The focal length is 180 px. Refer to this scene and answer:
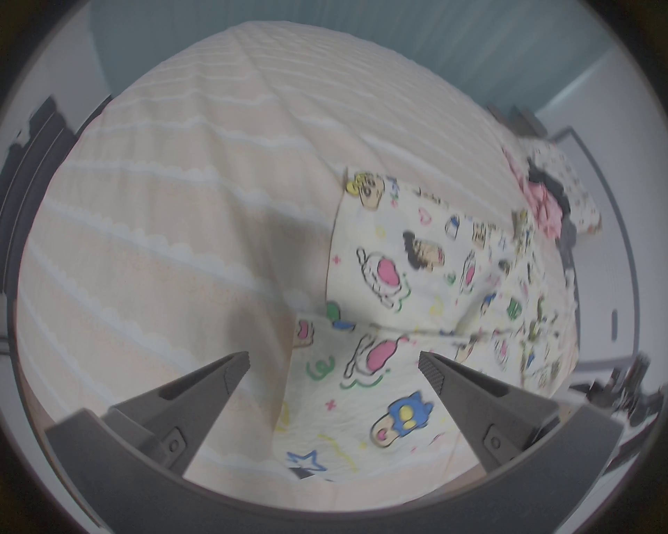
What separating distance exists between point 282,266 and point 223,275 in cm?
4.9

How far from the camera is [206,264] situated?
0.431 ft

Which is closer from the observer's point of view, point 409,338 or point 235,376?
point 235,376

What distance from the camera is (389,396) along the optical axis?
0.13 metres

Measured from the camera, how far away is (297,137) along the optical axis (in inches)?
7.28

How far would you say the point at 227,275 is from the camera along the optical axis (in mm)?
134

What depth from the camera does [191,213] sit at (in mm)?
136

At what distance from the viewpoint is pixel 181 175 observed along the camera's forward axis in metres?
0.14

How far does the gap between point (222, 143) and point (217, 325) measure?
19.3 cm

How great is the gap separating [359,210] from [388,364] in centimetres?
14.6

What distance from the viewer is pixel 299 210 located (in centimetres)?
16.4

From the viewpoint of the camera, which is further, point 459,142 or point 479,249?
point 459,142

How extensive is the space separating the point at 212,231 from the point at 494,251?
392 mm

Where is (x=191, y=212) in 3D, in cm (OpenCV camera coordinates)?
(-13.0, -5.1, 13.6)

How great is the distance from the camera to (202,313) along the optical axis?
0.12 m

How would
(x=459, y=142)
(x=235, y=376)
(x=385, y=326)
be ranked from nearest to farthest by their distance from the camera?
(x=235, y=376) → (x=385, y=326) → (x=459, y=142)

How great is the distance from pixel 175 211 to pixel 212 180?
0.05m

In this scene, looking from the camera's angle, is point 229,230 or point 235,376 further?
point 229,230

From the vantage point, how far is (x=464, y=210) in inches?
9.61

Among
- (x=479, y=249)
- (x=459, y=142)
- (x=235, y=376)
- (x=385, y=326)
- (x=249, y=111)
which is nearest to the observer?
(x=235, y=376)

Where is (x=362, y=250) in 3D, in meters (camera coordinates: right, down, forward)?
(0.027, -0.015, 0.168)

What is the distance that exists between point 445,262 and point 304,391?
204mm

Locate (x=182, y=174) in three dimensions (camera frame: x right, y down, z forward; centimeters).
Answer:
(-15.6, -9.6, 14.0)
